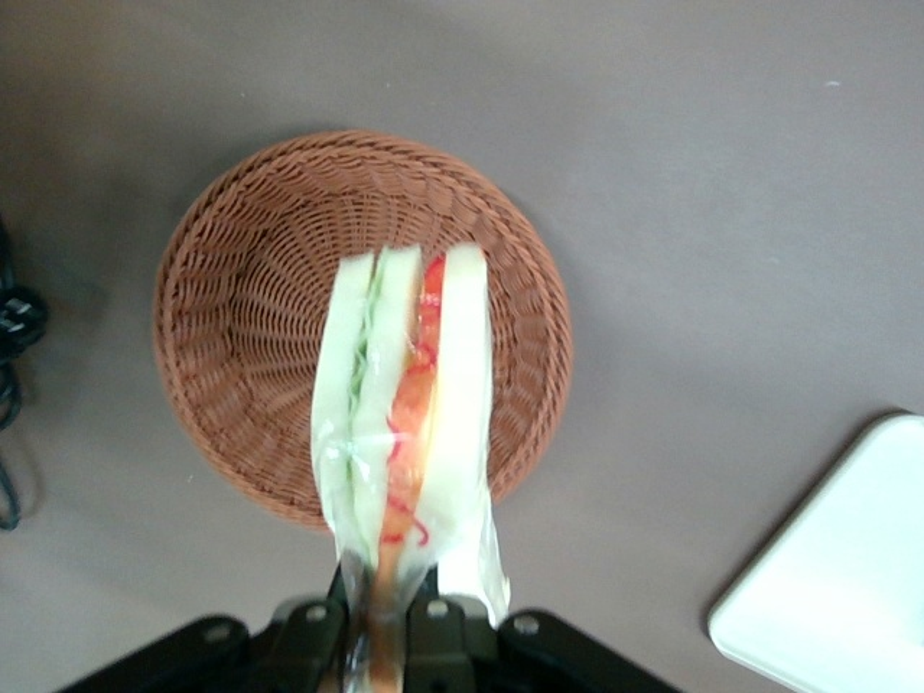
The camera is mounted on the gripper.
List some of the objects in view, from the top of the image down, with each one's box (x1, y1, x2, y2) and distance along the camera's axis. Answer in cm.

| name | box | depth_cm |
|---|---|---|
| brown wicker basket | [154, 131, 572, 528] | 41.8 |
| black cable | [0, 218, 48, 531] | 42.2 |

